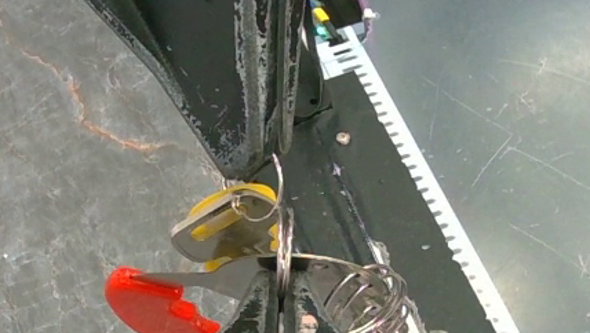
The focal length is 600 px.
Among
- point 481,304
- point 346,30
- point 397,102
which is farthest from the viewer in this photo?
point 346,30

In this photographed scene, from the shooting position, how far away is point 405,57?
522mm

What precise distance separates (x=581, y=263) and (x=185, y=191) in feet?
0.965

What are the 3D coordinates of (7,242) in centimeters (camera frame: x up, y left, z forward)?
(-5.8, 21.9, 44.7)

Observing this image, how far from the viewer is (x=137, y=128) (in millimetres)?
498

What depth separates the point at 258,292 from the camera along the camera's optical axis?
0.414 feet

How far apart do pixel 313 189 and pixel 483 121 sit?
14.8 cm

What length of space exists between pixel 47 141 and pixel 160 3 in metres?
0.413

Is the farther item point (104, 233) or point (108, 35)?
point (108, 35)

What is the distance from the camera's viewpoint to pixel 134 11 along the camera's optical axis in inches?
5.01

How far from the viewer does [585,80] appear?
0.498 m

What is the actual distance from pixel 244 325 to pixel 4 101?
1.609 feet

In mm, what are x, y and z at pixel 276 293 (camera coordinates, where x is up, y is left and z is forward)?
(-28, 4, 127)

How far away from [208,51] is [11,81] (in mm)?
477

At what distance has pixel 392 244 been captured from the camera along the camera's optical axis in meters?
0.429

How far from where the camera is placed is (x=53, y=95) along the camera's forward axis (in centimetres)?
52.1

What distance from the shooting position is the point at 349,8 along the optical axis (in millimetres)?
553

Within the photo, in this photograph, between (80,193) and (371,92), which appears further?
(371,92)

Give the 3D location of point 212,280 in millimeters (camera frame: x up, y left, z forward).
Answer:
(-29, 21, 149)

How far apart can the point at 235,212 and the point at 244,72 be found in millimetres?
34

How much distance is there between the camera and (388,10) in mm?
551

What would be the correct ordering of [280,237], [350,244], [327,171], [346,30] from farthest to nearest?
[346,30] > [327,171] > [350,244] > [280,237]
